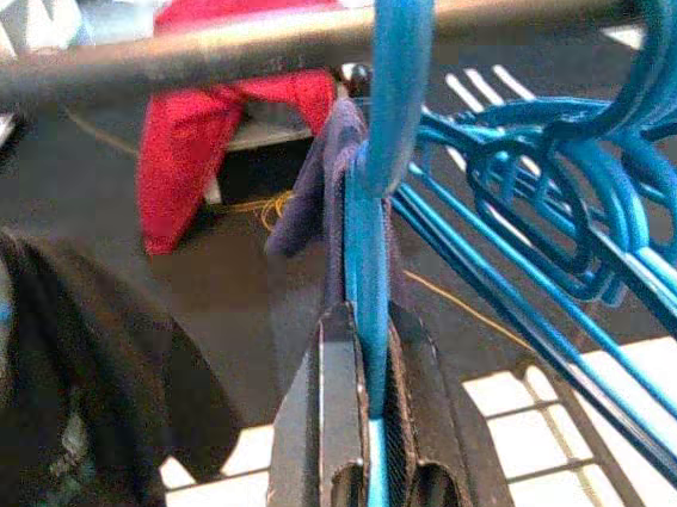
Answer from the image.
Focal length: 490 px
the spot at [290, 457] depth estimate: 7cm
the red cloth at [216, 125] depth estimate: 113cm
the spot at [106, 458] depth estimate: 41cm
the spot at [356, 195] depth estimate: 8cm
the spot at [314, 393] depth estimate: 8cm
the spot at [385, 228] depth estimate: 8cm
